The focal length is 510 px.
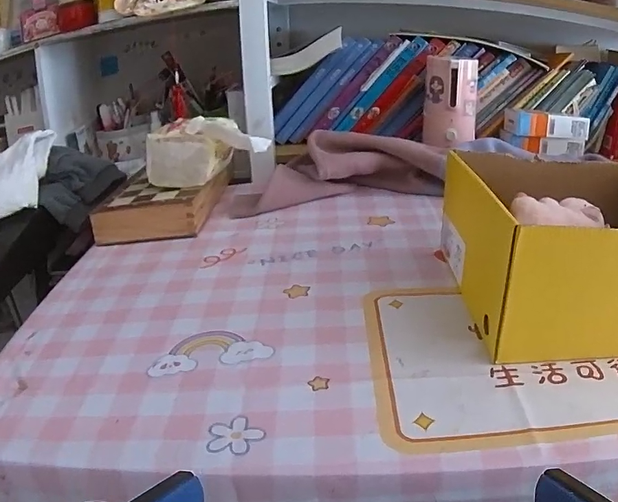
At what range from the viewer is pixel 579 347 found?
370 mm

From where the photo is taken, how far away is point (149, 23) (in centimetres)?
102.8

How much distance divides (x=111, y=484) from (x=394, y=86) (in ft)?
2.46

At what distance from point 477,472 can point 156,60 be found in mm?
1046

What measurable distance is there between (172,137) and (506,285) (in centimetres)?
47.2

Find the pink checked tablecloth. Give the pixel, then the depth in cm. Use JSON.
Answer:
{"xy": [232, 358], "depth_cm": 41.0}

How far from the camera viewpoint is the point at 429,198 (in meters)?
0.74

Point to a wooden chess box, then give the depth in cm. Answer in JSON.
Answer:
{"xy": [157, 210], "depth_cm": 64.0}

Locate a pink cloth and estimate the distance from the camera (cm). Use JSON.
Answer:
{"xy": [363, 166], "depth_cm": 73.9}

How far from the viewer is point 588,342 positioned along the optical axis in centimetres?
36.7

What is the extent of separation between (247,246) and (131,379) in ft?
0.83

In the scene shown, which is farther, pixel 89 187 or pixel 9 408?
pixel 89 187

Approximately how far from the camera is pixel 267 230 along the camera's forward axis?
65.7cm

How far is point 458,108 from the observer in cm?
77.0

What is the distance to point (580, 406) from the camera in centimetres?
32.5

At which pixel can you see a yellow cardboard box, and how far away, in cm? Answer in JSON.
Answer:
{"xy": [610, 282], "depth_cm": 34.2}

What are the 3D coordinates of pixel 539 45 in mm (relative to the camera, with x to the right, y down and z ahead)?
(443, -438, 908)

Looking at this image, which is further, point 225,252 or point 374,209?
point 374,209

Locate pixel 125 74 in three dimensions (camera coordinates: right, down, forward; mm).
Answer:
(-415, -409, 1063)

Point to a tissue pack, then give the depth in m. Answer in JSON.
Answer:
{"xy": [184, 152], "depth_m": 0.657}

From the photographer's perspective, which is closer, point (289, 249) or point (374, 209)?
point (289, 249)

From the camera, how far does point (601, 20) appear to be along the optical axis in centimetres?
76.9
